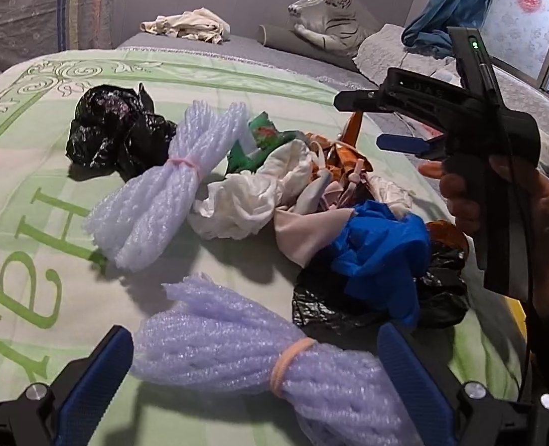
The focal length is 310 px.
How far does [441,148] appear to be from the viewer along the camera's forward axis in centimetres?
21.1

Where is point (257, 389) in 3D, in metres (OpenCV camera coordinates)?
(-0.006, 0.067, 0.112)

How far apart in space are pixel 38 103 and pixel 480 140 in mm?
484

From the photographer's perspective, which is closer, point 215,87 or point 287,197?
point 287,197

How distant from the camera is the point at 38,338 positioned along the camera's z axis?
0.383 ft

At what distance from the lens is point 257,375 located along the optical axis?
110 mm

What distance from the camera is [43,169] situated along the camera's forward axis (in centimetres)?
21.4

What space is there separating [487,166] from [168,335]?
22.4cm

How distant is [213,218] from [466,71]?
20.7 centimetres

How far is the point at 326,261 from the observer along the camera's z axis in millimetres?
188

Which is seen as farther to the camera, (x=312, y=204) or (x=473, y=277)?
(x=473, y=277)

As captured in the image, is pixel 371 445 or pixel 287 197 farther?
pixel 287 197

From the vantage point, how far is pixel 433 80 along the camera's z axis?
0.561 ft

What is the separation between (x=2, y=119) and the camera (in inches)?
10.09

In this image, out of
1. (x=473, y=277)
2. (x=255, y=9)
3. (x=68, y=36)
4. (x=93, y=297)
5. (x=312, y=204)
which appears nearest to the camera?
(x=93, y=297)

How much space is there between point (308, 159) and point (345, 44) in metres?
2.186

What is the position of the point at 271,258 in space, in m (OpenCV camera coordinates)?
(-0.002, 0.024, 0.209)

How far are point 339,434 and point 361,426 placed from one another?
0.40 inches

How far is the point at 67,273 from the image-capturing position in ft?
0.502

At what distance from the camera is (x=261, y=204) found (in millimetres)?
185

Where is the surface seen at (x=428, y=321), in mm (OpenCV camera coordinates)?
(91, 56, 158)

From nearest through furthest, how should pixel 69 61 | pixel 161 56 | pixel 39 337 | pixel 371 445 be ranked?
pixel 371 445
pixel 39 337
pixel 69 61
pixel 161 56

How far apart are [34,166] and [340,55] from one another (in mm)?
2211
